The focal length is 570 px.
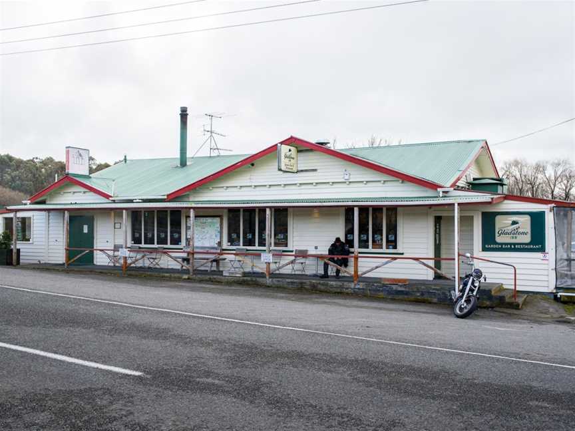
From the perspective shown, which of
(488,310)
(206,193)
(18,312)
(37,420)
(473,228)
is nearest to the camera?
(37,420)

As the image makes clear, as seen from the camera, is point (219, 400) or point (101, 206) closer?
point (219, 400)

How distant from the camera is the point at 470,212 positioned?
1761 cm

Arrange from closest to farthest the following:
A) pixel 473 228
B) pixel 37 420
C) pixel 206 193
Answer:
1. pixel 37 420
2. pixel 473 228
3. pixel 206 193

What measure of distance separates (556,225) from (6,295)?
47.7ft

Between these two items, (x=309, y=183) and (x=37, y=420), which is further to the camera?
(x=309, y=183)

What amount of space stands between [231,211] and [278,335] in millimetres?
12471

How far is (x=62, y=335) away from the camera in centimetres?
897

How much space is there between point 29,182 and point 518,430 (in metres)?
75.5

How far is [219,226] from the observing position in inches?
859

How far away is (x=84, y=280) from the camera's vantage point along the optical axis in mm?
18297

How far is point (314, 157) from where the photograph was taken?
2006 cm

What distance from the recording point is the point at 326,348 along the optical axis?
8.57 metres

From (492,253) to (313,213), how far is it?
6145 millimetres

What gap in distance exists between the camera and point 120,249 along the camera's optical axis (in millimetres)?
20891

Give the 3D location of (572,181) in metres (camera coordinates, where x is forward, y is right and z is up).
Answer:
(58.47, 29.02, 3.49)

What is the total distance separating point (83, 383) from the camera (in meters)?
6.47

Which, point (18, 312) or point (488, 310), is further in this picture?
point (488, 310)

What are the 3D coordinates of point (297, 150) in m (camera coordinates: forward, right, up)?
(20.36, 0.37, 2.30)

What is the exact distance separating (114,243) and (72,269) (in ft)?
7.21

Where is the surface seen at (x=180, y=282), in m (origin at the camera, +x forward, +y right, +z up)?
(19.17, -3.59, -2.23)

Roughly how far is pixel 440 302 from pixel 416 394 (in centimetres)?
978

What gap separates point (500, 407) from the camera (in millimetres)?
5938
